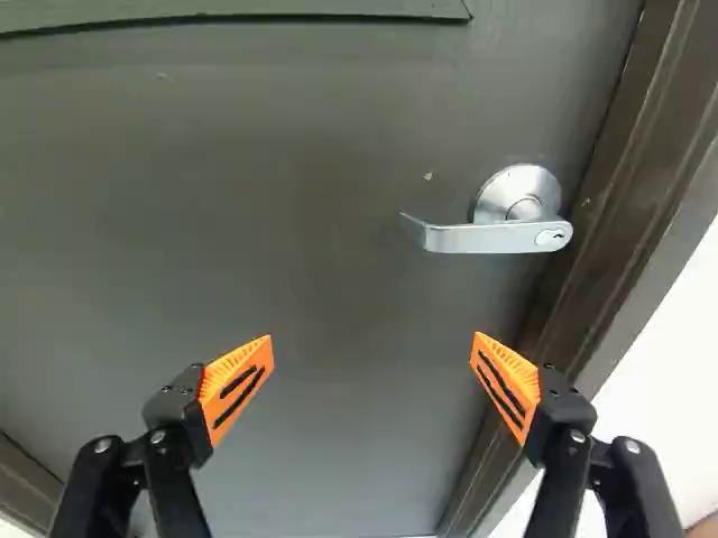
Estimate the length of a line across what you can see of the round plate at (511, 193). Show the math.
Actual size ≈ 8.2 cm
Endpoints: (477, 195), (561, 191)
Size in pixels = √((561 - 477)² + (195 - 191)²) = 84 px
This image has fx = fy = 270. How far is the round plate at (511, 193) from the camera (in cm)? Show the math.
Distance = focal length × actual size / size in pixels = 270 × 8.2 / 84 = 26.4 cm
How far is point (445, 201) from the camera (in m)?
0.27
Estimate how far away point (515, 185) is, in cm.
25.2
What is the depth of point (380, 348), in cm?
36.9
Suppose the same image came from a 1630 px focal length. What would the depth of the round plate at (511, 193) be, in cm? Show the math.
Distance = focal length × actual size / size in pixels = 1630 × 8.2 / 84 = 159.1 cm
